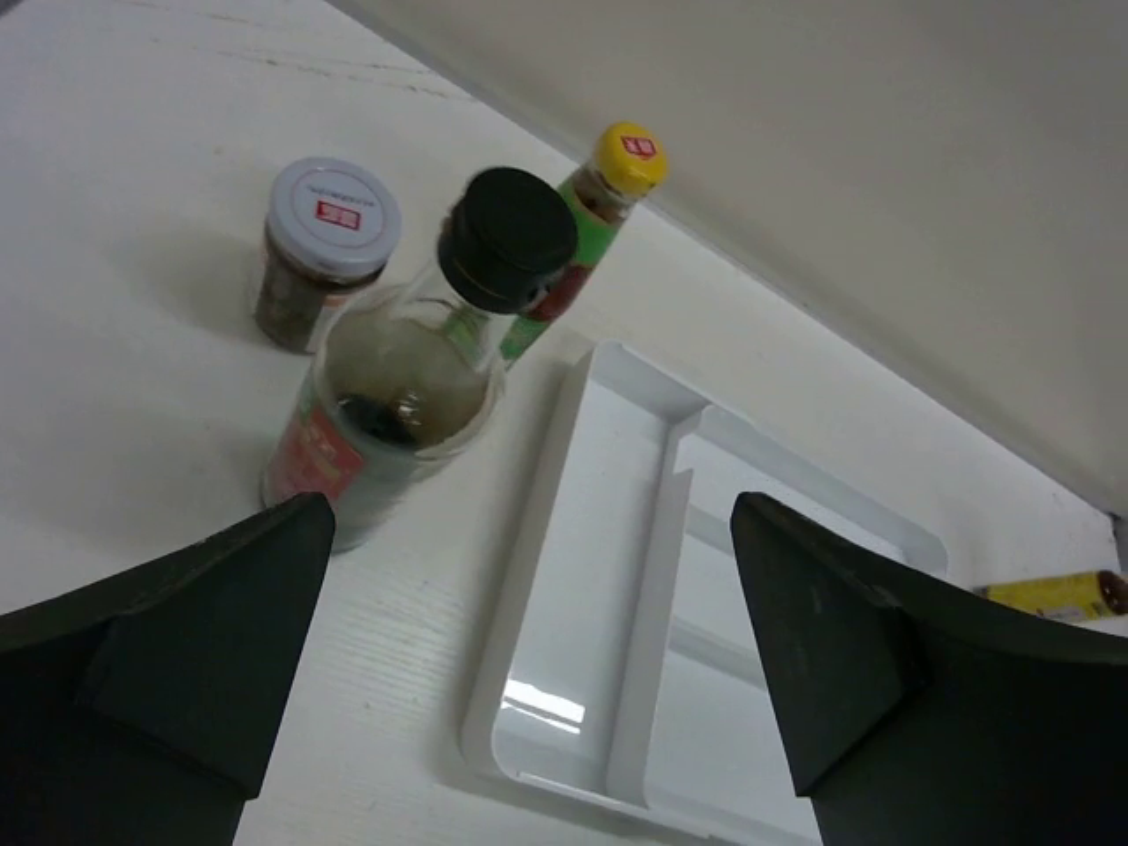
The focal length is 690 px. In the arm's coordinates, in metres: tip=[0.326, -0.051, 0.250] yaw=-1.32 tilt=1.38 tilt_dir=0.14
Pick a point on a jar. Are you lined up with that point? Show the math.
Jar: at (330, 233)
Spot straight below the gripper: (302, 658)
Gap right in the image: about -0.035 m (as if seen from straight overhead; perspective puts the point's pixel right of the landing spot)
Gap up in the image: about 0.175 m
Image right, in the arm's axes = (cos(yaw), sin(yaw)) = (cos(-1.32), sin(-1.32)) = (0.248, -0.969)
Image up, in the arm's axes = (-sin(yaw), cos(yaw)) = (0.969, 0.248)
Move = gap right * image right + gap up * image up = -0.035 * (0.248, -0.969) + 0.175 * (0.969, 0.248) = (0.161, 0.077) m
Goal = tip + move = (0.326, -0.051) + (0.161, 0.077) = (0.487, 0.026) m
Length of the move = sqrt(0.161^2 + 0.077^2) = 0.178 m
Lined up (within 0.02 m)? 0.178 >= 0.02, so no
